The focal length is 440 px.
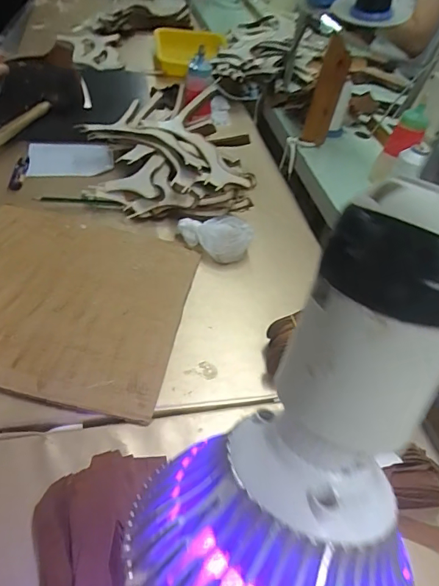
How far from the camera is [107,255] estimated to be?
592mm

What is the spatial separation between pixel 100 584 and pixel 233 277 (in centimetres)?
38.7

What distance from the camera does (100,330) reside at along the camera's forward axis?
50.8cm

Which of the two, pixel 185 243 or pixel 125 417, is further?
pixel 185 243

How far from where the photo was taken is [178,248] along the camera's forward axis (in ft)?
2.07

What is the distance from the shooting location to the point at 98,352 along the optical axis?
0.49 m

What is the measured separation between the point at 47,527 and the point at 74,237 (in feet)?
1.24

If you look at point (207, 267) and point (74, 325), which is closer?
point (74, 325)

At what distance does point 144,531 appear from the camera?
0.413ft

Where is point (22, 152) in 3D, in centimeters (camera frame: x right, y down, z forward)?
(-33.7, -24.0, 76.0)

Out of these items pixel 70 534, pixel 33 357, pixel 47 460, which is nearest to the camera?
pixel 70 534

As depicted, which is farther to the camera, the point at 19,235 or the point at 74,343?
the point at 19,235

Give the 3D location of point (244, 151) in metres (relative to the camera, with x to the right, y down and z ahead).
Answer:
(0.043, -0.246, 0.771)

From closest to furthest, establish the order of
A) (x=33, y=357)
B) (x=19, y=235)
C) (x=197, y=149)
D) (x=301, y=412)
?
(x=301, y=412) < (x=33, y=357) < (x=19, y=235) < (x=197, y=149)

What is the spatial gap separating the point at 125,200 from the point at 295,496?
60.2cm

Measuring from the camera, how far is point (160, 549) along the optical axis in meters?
0.12

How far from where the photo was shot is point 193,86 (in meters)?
0.75

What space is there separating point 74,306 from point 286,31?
84.7 cm

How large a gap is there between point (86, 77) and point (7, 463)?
0.80 m

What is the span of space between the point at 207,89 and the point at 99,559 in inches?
26.86

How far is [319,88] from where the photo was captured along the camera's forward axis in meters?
0.78

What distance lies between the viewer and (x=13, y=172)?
2.330 ft

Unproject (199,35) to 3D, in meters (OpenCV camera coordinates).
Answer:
(-0.043, -0.564, 0.971)
